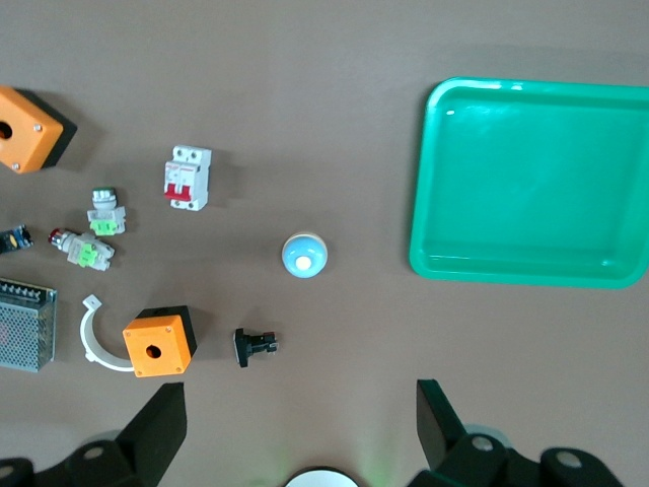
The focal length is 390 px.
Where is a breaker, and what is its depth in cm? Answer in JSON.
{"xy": [188, 171], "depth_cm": 47.4}
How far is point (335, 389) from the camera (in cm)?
64.3
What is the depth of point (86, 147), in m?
0.53
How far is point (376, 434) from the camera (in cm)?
67.0
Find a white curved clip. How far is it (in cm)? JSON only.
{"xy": [95, 352], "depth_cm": 61.1}
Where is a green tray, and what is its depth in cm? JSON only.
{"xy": [532, 185], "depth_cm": 53.6}
